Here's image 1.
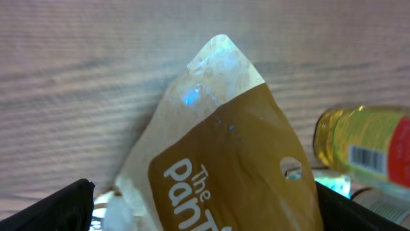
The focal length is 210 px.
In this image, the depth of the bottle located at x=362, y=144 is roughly 6.0 in.
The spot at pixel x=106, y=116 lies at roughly 7.5 in from the camera.
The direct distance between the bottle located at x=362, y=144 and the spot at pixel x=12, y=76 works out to 11.6 in.
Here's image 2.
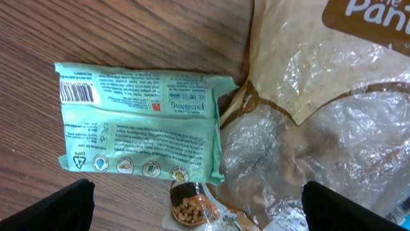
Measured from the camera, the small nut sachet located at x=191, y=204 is 6.4 in away.
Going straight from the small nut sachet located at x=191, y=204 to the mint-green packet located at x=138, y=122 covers 3.1 in.
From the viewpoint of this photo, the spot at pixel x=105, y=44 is 5.8 in away.
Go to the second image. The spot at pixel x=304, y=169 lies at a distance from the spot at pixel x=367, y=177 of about 1.2 in.
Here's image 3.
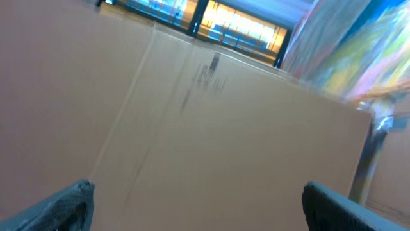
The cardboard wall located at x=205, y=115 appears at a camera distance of 27.5 in.
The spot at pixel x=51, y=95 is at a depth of 27.7 in.
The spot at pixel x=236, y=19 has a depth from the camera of 89.2 in.
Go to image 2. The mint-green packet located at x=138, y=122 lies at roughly 5.3 in from the camera.
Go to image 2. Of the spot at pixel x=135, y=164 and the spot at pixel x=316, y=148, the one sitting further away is the spot at pixel x=135, y=164.
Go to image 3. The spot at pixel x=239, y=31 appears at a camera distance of 88.9 in.
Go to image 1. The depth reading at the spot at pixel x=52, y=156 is 7.4 in.
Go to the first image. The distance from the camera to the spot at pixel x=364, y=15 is 8.3 in.
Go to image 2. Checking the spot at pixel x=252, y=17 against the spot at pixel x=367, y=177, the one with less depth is the spot at pixel x=367, y=177.
